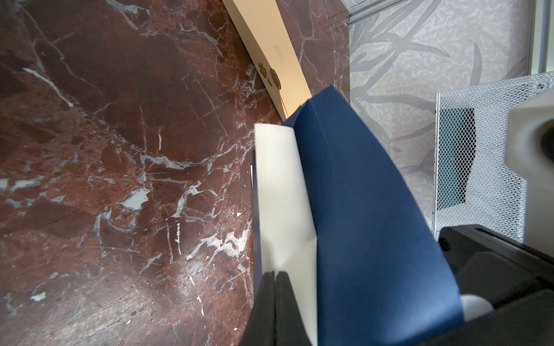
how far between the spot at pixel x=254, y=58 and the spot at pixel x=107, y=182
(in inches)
8.3

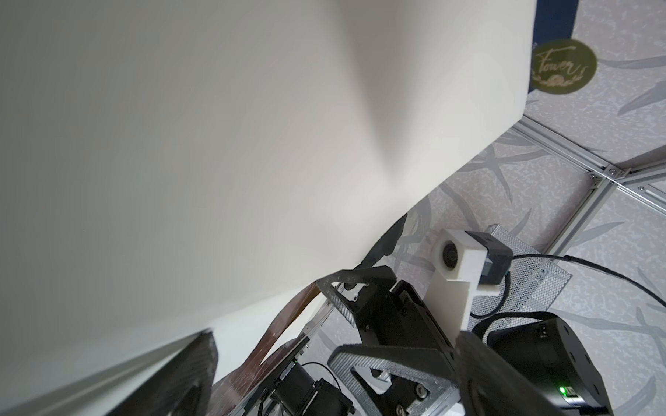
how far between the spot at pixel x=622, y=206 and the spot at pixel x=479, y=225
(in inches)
13.0

